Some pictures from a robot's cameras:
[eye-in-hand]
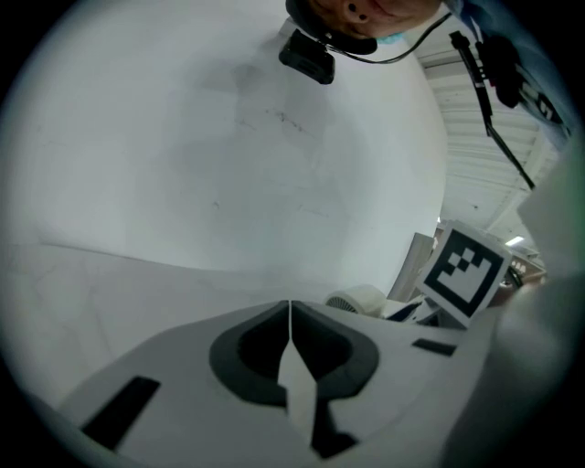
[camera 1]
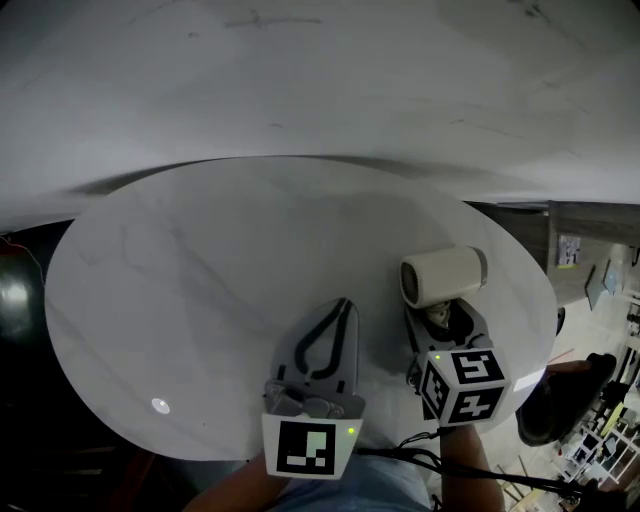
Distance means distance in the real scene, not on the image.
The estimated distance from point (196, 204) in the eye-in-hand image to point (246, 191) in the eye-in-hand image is 8.3 cm.
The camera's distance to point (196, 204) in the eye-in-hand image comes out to 18.6 cm.
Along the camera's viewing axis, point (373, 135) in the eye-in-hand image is 30.6 cm out.
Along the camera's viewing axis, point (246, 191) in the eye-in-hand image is 21.6 cm out.
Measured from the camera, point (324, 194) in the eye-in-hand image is 28.8 cm away.
